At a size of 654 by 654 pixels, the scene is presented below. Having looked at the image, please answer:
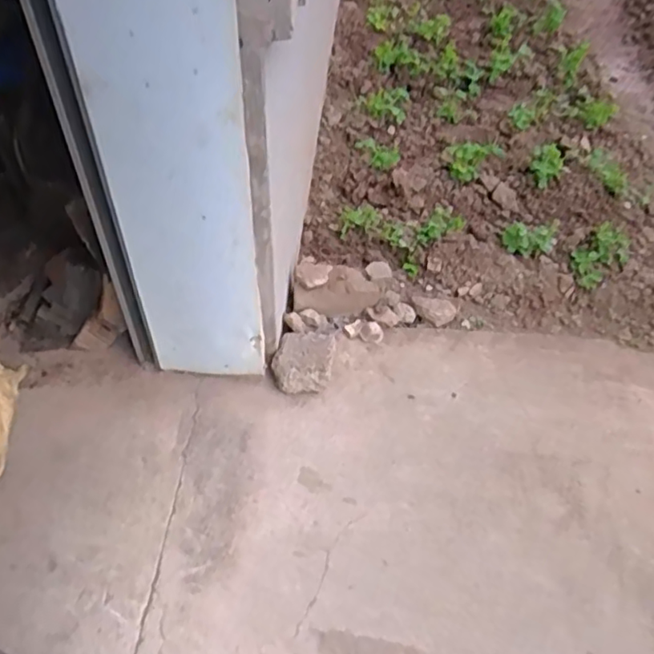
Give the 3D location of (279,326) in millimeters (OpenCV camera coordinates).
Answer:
(-136, 2, 1682)

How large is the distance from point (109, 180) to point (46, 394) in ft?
2.403

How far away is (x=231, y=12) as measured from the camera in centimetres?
92.2

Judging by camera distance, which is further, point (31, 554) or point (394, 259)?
point (394, 259)

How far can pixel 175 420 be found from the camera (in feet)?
4.950

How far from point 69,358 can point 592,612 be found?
148.4 centimetres

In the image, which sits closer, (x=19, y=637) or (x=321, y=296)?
(x=19, y=637)

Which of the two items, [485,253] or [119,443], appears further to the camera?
[485,253]

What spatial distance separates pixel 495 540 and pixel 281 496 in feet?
1.769

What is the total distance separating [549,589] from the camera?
139.7 centimetres

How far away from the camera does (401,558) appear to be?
4.488ft

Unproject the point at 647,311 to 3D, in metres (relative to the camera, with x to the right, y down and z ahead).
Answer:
(1.112, -0.049, 2.138)

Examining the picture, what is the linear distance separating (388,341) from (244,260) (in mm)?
643

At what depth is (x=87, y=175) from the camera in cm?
113.6

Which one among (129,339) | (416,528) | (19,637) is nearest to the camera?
(19,637)

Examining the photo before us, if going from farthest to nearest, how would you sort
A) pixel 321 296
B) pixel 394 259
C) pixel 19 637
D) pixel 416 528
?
pixel 394 259 > pixel 321 296 > pixel 416 528 > pixel 19 637

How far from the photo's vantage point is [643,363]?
1.979 metres

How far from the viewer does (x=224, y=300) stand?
54.60 inches

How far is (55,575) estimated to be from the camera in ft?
4.079

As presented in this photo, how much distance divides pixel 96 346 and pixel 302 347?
58.3 cm

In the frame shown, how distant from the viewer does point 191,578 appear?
4.068ft

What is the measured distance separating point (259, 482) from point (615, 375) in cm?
119.2

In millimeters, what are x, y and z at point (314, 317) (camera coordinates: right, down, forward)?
(-40, -25, 1793)
